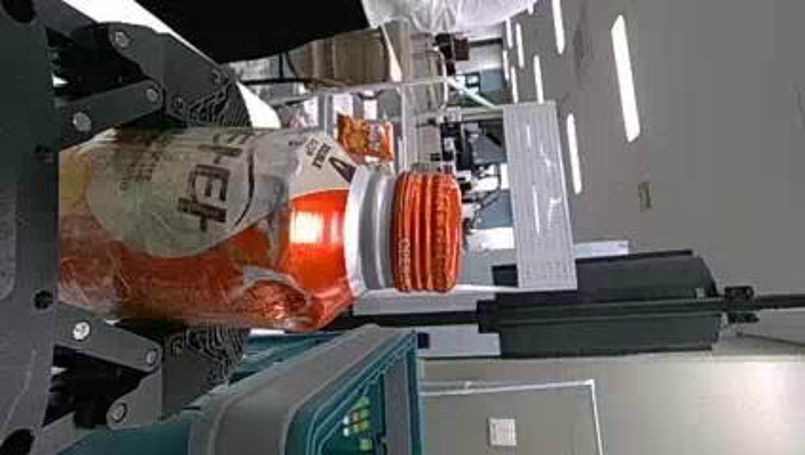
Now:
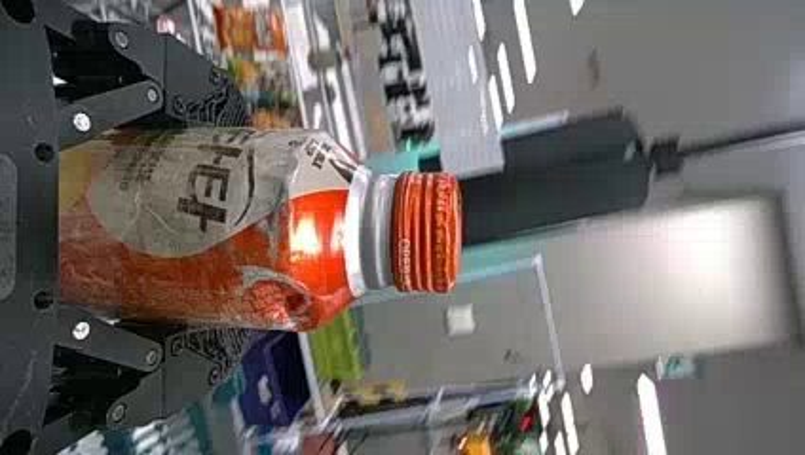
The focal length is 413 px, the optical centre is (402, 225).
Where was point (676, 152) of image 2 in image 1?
[752, 298]
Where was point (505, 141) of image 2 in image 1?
[578, 262]
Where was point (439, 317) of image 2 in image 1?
[483, 426]
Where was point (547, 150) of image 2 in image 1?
[619, 277]
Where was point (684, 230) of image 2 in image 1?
[748, 374]
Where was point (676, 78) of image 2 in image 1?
[734, 218]
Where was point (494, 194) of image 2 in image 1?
[567, 312]
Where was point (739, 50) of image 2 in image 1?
[802, 203]
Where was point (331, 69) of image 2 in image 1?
hidden
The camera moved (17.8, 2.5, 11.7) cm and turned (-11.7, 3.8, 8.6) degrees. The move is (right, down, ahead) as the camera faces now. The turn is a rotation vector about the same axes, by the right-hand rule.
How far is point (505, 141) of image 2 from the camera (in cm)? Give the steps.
Same point in image 1: (578, 262)
Lens distortion: small
With the camera's turn undone = (578, 262) rotated by (11.7, -3.8, -8.6) degrees = (545, 153)
Shift in x = 545 - 505 = 40 px
Pixels from centre = 545 - 402 = 143 px
Depth = (focal length · move right - pixels from centre · move ahead) / shift = (413 · 17.8 - 143 · 11.7) / 40 = (7351.4 - 1673.1) / 40 = 5678.3 / 40 = 142.0 cm
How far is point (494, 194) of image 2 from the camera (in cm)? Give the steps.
Same point in image 1: (567, 312)
Lens distortion: small
With the camera's turn undone = (567, 312) rotated by (11.7, -3.8, -8.6) degrees = (538, 203)
Shift in x = 538 - 494 = 44 px
Pixels from centre = 538 - 402 = 136 px
Depth = (focal length · move right - pixels from centre · move ahead) / shift = (413 · 17.8 - 136 · 11.7) / 44 = (7351.4 - 1591.2) / 44 = 5760.2 / 44 = 130.9 cm
